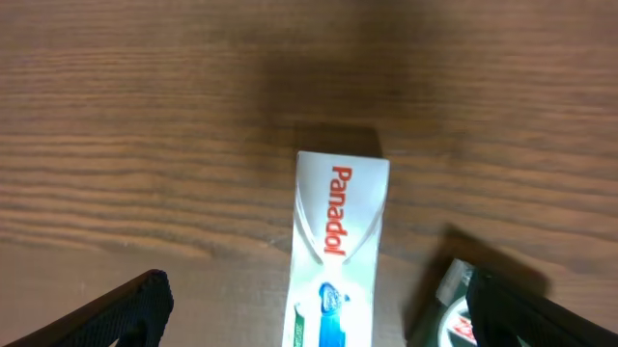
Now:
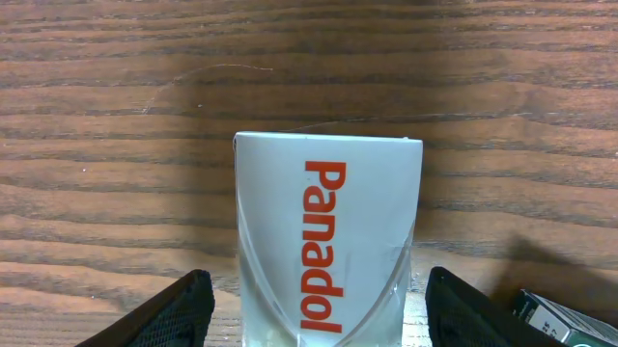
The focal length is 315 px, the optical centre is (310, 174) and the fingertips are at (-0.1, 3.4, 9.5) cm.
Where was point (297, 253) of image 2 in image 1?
[325, 211]
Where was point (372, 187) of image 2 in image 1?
[363, 181]
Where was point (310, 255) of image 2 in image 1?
[331, 213]
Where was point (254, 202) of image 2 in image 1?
[305, 185]
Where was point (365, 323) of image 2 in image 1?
[357, 251]
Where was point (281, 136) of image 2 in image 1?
[321, 154]
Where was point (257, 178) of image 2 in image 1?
[308, 173]
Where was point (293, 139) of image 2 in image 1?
[327, 155]
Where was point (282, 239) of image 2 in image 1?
[317, 204]
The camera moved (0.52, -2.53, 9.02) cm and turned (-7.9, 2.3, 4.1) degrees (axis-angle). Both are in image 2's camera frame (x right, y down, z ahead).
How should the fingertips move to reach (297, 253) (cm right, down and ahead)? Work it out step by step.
Same point in image 1: (325, 211)
Lens distortion: small
Corrected for the turn = (325, 211) rotated by (7.9, -2.3, -4.1) degrees = (313, 167)
Disparity in y = 167 − 253 = -86 px
Pixels from centre = 167 − 174 = -7 px
Depth = (focal length × move down − pixels from centre × move ahead) ÷ disparity = (315 × (-2.53) − (-7) × 9.02) ÷ (-86) = (-796.95 − (-63.14)) ÷ (-86) = -733.81 ÷ (-86) = 8.5 cm
Right of the camera = (x − centre x) × depth ÷ focal length = (297 − 310) × 8.5 ÷ 315 = -0.4 cm
Down from the camera = (y − centre y) × depth ÷ focal length = (253 − 174) × 8.5 ÷ 315 = 2.1 cm
From the fingertips = (right, down, depth) − fingertips = (-0.4, 2.1, 8.5) − (-0.1, 3.4, 9.5) = (-0.3, -1.3, -1.0) cm
Between the fingers? maybe
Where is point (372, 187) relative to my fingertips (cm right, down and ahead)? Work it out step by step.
Same point in image 1: (363, 181)
Lens distortion: small
Corrected for the turn = (363, 181) rotated by (7.9, -2.3, -4.1) degrees = (349, 134)
Disparity in y = 134 − 187 = -53 px
Pixels from centre = 134 − 174 = -40 px
Depth = (focal length × move down − pixels from centre × move ahead) ÷ disparity = (315 × (-2.53) − (-40) × 9.02) ÷ (-53) = (-796.95 − (-360.8)) ÷ (-53) = -436.15 ÷ (-53) = 8.2 cm
Right of the camera = (x − centre x) × depth ÷ focal length = (372 − 310) × 8.2 ÷ 315 = 1.6 cm
Down from the camera = (y − centre y) × depth ÷ focal length = (187 − 174) × 8.2 ÷ 315 = 0.3 cm
From the fingertips = (right, down, depth) − fingertips = (1.6, 0.3, 8.2) − (-0.1, 3.4, 9.5) = (1.7, -3.1, -1.3) cm
Between the fingers? no
